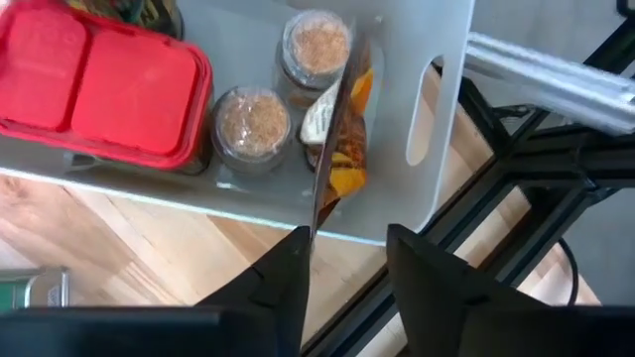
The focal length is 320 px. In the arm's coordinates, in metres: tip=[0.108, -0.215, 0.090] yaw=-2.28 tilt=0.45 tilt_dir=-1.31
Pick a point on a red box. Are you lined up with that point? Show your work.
Red box: pixel (99, 84)
Where the gripper would land: (299, 215)
Offset right in the picture ≈ -0.082 m
Offset up in the picture ≈ 0.051 m
Picture right, in the arm's axes = (cos(yaw), sin(yaw)) = (cos(-2.28), sin(-2.28)) = (-0.651, -0.759)
Picture up, in the arm's axes = (-sin(yaw), cos(yaw)) = (0.759, -0.651)
Move = offset right * picture right + offset up * picture up = -0.082 * (-0.651, -0.759) + 0.051 * (0.759, -0.651) = (0.092, 0.029) m
Goal = tip + move = (0.108, -0.215) + (0.092, 0.029) = (0.200, -0.186) m
Length of the move = sqrt(0.092^2 + 0.029^2) = 0.096 m
Lined up (within 0.02 m)? 0.096 >= 0.02, so no
